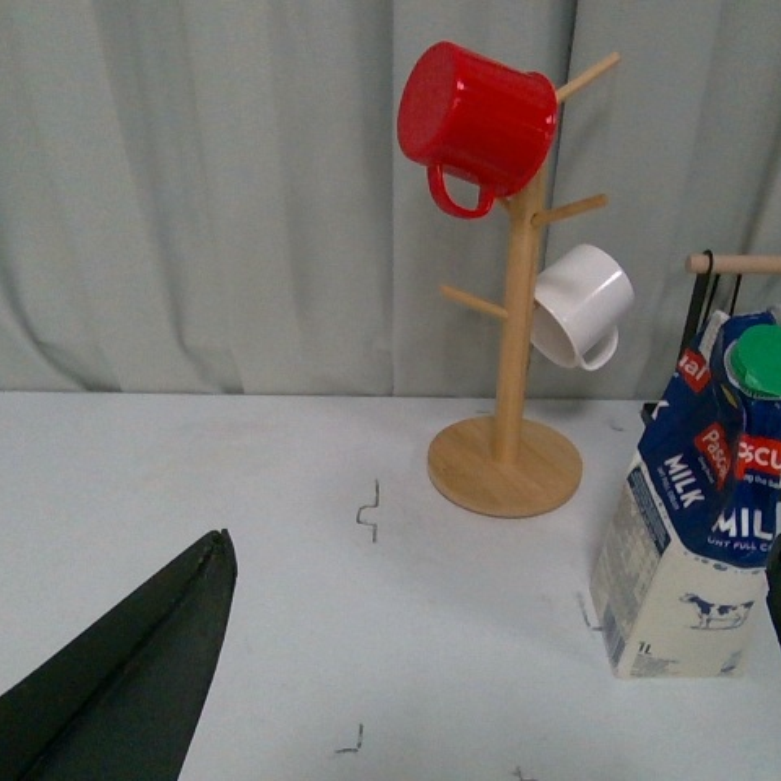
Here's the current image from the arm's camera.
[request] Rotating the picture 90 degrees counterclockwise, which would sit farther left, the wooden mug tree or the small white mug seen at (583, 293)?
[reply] The small white mug
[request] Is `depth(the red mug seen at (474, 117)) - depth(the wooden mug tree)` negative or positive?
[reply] Negative
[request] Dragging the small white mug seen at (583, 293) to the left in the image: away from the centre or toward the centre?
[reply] Toward the centre
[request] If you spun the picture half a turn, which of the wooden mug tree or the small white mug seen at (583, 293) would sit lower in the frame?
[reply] The small white mug
